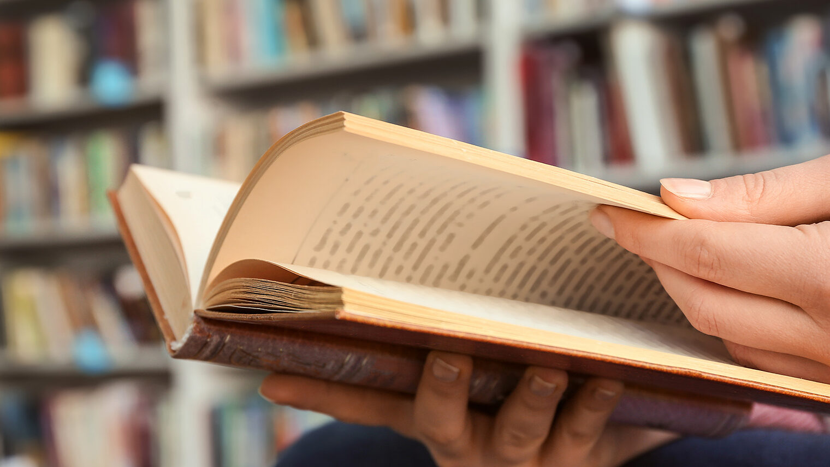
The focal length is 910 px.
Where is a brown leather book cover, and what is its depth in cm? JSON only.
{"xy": [408, 362], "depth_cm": 28.5}
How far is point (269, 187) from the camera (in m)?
0.256
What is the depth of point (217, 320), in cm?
26.1
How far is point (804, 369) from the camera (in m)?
0.264
